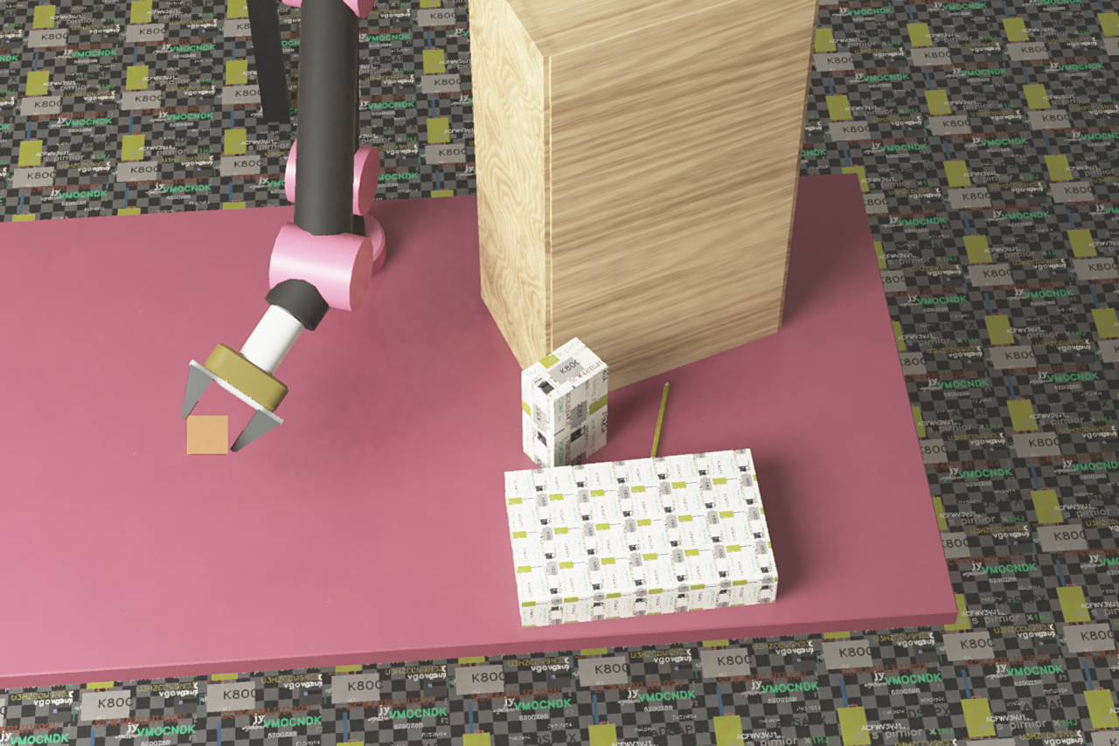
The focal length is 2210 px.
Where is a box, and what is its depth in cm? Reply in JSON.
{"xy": [565, 406], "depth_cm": 267.2}
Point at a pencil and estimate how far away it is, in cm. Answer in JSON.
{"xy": [660, 420], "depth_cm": 282.2}
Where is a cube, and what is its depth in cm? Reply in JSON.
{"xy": [207, 435], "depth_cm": 257.8}
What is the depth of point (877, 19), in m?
4.588
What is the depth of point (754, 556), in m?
2.629
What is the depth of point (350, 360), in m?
2.895
